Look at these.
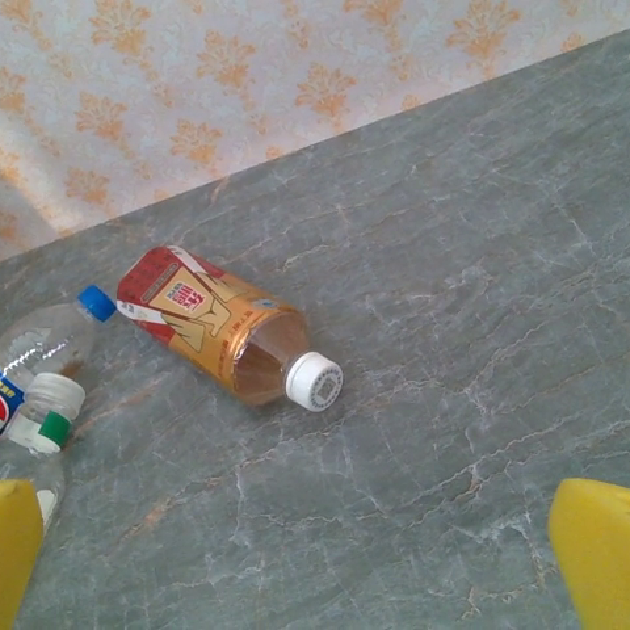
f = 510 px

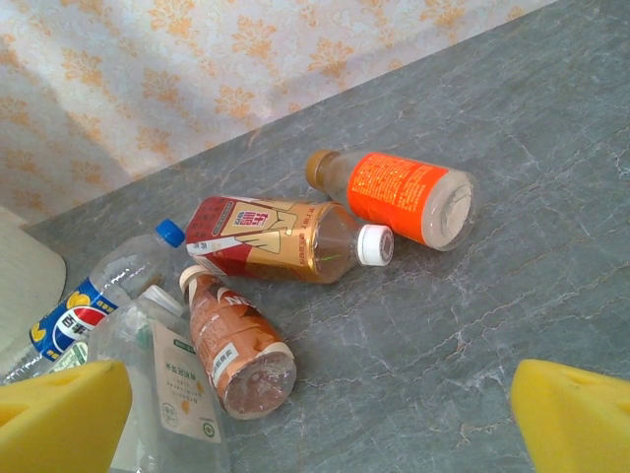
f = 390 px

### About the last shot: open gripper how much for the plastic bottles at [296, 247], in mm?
62 mm

